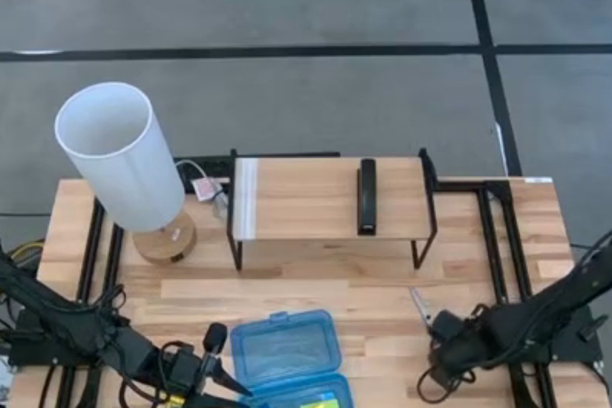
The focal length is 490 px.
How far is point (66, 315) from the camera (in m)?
0.723
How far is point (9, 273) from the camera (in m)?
0.690
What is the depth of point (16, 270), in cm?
69.4
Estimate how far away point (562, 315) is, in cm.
85.8
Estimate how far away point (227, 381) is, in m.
0.741
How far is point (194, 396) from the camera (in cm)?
71.8
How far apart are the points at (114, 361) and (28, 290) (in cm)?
17.5
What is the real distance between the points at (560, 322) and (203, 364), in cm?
62.8
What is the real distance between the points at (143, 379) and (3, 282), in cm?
23.8
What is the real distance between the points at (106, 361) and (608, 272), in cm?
70.2
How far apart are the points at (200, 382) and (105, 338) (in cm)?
16.1
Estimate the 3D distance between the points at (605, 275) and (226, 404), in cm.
57.6
